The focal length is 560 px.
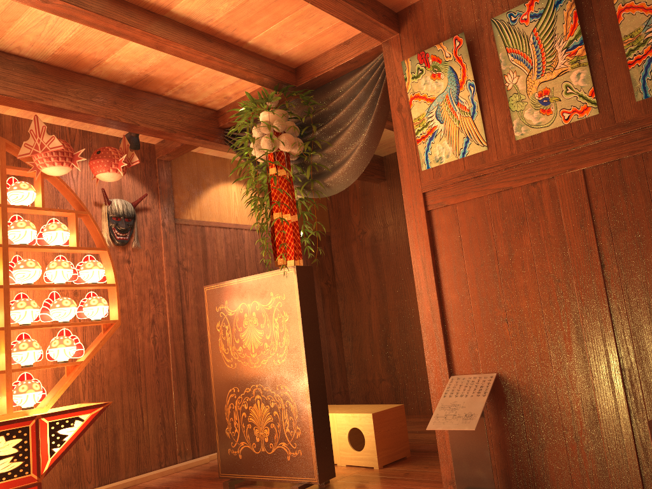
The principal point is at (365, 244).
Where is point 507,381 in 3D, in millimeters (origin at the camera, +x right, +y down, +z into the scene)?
(665, 644, 2641)

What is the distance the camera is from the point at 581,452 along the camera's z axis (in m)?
2.42

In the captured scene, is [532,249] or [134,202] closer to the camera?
[532,249]

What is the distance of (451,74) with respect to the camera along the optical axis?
2830 mm

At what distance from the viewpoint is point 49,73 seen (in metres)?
3.18

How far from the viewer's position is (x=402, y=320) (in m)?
5.43

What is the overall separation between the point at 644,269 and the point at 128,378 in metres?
3.43

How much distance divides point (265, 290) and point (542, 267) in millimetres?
1612

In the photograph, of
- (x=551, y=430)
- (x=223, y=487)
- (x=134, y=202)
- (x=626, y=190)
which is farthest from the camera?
(x=134, y=202)

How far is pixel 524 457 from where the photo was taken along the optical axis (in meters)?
2.57

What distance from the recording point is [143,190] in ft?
14.5

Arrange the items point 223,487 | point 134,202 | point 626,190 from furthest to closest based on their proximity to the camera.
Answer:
point 134,202 → point 223,487 → point 626,190

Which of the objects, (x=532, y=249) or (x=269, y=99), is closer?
(x=532, y=249)

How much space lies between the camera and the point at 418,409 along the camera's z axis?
17.3 feet

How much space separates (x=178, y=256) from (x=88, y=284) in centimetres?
125

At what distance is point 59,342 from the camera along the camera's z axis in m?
3.13

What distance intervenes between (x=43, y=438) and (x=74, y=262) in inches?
55.0

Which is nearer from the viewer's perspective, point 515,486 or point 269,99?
point 515,486

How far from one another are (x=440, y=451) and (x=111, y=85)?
287 centimetres

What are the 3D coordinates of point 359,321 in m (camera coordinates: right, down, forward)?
(-0.06, 0.79, 5.76)

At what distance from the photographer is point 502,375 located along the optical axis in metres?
2.66

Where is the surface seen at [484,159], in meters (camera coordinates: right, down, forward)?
(0.58, -0.41, 2.74)

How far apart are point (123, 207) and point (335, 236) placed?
7.81 feet
